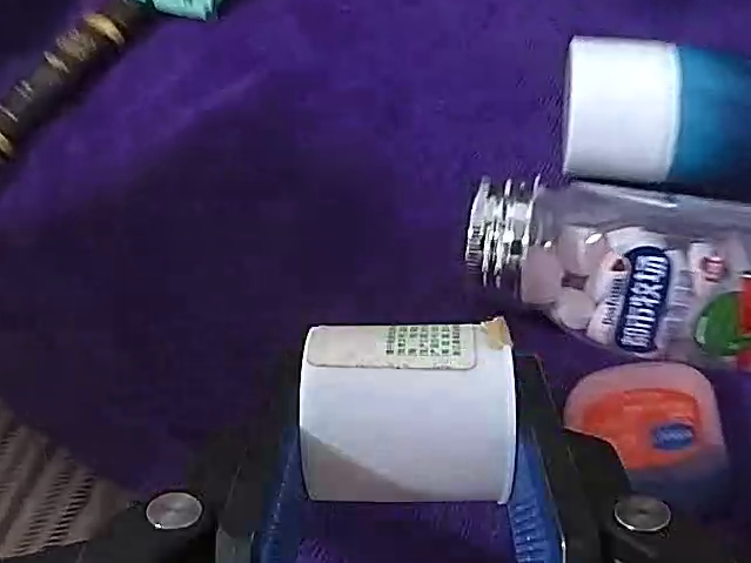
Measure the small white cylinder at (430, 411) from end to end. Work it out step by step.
Actual span ~ 3.1 cm
Opposite edges: (300, 411), (516, 411)
Apparent span = 516 - 300 = 216 px
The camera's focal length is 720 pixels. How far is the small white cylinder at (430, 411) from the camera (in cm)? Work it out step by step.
Depth = focal length * actual span / apparent span = 720 * 3.1 / 216 = 10.3 cm
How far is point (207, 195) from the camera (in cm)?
20.2
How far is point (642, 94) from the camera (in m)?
0.166
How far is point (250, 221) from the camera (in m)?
0.196
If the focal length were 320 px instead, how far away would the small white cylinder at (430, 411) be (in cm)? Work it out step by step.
Depth = focal length * actual span / apparent span = 320 * 3.1 / 216 = 4.6 cm
